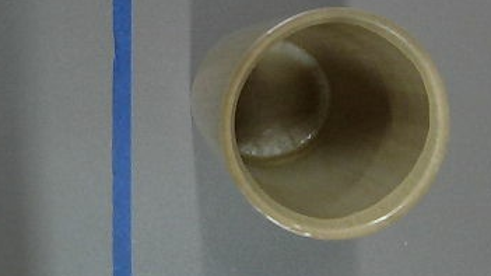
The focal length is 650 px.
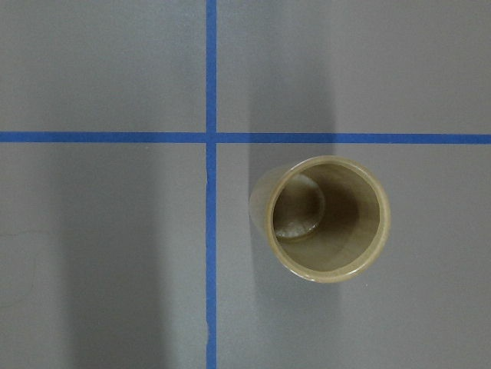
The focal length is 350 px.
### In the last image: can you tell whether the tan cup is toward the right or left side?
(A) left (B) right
B

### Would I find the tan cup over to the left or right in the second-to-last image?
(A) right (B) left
A

